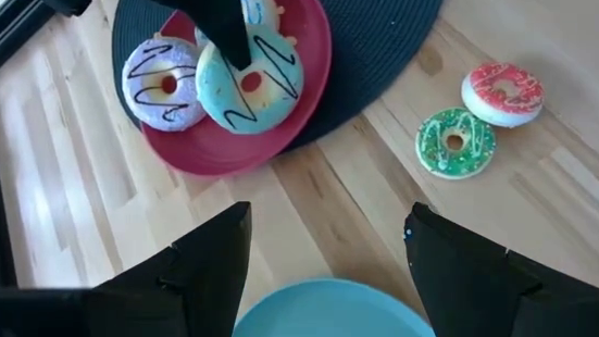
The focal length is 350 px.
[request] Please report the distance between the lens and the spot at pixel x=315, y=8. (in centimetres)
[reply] ~29.1 cm
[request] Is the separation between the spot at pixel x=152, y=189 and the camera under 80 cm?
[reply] Yes
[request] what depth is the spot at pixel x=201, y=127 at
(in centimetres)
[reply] ~33.1 cm
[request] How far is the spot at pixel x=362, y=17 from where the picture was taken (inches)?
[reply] ~11.9 in
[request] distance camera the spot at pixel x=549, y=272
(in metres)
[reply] ~0.066 m
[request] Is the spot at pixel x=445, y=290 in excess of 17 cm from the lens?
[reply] No
